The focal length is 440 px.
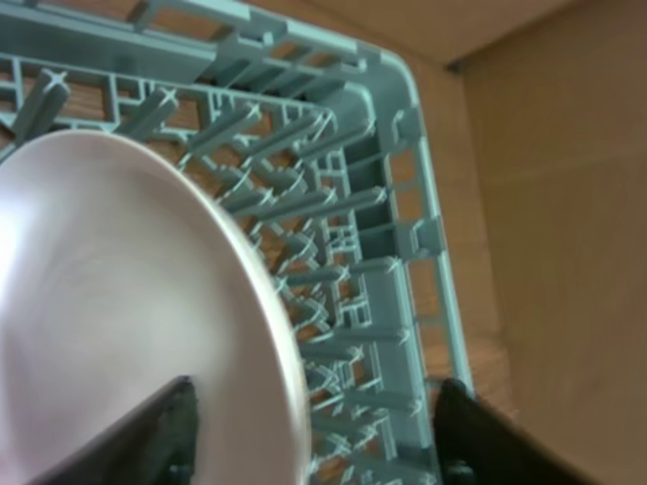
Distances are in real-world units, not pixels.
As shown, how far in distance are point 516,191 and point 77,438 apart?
1.756ft

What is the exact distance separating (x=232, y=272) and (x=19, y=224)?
0.12 metres

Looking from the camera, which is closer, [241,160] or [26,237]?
[26,237]

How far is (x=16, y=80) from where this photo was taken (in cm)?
23.7

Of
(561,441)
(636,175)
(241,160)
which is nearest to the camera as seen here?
(241,160)

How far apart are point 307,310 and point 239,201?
98mm

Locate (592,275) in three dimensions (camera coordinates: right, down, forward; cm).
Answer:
(30.3, 3.7, 49.7)

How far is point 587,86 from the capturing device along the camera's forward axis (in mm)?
495

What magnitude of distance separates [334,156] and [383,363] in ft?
0.59

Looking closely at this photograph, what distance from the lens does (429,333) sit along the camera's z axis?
0.35 metres

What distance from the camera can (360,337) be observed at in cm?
33.4

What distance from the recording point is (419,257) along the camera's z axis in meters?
0.35

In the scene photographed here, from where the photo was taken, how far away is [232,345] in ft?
0.42

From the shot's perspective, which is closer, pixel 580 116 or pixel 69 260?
pixel 69 260

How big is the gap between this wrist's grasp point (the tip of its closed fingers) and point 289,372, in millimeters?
15

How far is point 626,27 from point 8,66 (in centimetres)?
56.3

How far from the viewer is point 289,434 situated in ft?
0.36

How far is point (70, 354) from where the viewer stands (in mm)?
174

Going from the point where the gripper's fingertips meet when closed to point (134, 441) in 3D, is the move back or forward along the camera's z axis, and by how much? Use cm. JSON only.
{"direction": "back", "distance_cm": 3.0}

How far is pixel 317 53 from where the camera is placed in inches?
11.98

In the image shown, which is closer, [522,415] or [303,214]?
[303,214]

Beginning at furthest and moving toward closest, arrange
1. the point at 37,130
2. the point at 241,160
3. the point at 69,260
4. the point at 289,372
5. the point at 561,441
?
1. the point at 561,441
2. the point at 241,160
3. the point at 37,130
4. the point at 69,260
5. the point at 289,372

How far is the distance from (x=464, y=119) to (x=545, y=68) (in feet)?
0.36

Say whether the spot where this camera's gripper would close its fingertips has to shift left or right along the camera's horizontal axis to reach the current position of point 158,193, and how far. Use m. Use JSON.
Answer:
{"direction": "left", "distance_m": 0.048}

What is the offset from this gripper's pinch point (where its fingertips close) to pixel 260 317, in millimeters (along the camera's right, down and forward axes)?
(-14, -15, 16)

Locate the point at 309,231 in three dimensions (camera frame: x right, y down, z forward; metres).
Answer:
(-0.012, -0.009, 0.357)

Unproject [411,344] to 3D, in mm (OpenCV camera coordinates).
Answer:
(67, 77, 333)
